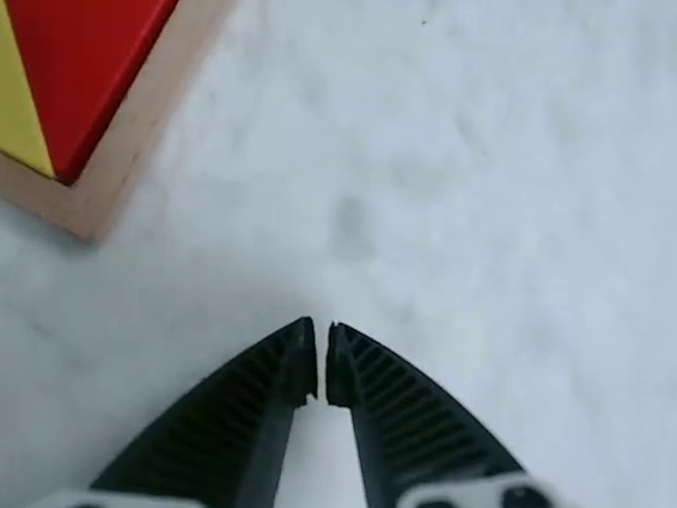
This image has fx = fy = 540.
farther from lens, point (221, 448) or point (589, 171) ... point (589, 171)
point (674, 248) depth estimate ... 139 millimetres
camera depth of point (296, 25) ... 143 millimetres
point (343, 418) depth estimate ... 131 millimetres
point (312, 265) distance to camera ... 136 millimetres
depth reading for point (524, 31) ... 145 millimetres
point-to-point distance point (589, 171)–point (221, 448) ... 113 millimetres
